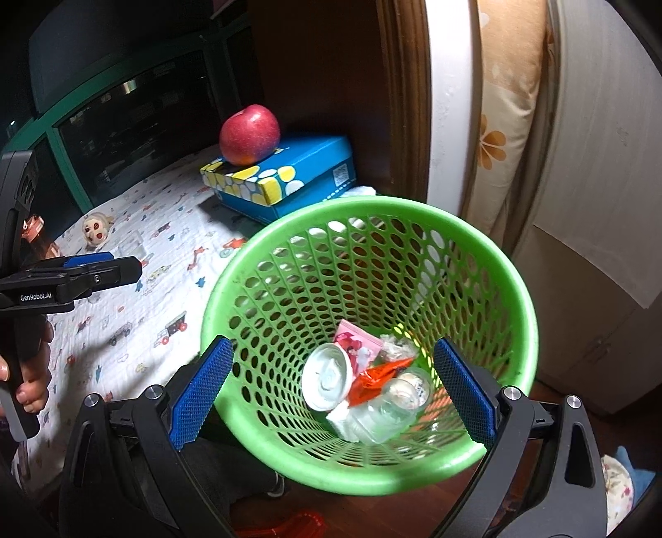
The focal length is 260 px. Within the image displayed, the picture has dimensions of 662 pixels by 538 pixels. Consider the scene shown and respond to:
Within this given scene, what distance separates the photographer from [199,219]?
42.4 cm

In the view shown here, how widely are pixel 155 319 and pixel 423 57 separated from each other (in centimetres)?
48.3

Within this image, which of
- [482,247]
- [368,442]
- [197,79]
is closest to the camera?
[482,247]

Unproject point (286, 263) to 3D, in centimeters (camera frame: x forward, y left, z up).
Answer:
(27.7, 5.2, 0.4)

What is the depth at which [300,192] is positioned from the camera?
1.031ft

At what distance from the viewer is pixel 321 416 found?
1.020 ft

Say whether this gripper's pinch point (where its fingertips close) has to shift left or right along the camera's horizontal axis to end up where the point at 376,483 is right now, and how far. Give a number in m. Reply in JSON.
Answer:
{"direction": "right", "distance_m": 0.022}

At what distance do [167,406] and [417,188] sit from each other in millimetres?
395

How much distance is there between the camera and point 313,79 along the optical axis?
0.310 m

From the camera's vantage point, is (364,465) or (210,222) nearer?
(364,465)

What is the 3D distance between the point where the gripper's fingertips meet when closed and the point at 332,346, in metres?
0.221

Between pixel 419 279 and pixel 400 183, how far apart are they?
0.474ft

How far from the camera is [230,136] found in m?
0.282

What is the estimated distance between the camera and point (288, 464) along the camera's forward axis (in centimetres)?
11.1

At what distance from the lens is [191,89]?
616 millimetres

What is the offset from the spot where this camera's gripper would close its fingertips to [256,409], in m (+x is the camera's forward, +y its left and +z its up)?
(0.030, 0.057, -0.067)

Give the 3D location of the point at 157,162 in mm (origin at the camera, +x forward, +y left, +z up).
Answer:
(670, 607, 361)

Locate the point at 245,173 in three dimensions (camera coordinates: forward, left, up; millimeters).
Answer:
(303, 114, 122)

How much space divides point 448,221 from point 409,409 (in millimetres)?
250

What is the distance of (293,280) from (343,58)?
0.976 feet

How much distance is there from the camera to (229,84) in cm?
67.8

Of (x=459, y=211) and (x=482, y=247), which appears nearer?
(x=482, y=247)

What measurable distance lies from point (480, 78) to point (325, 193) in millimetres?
452

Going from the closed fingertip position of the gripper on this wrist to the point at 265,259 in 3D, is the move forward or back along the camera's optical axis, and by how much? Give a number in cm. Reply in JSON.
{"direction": "forward", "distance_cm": 12.1}

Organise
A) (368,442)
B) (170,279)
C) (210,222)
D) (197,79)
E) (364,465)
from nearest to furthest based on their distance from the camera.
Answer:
(364,465), (368,442), (170,279), (210,222), (197,79)

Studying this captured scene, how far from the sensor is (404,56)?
21.5 centimetres

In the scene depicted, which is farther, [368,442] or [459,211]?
[459,211]
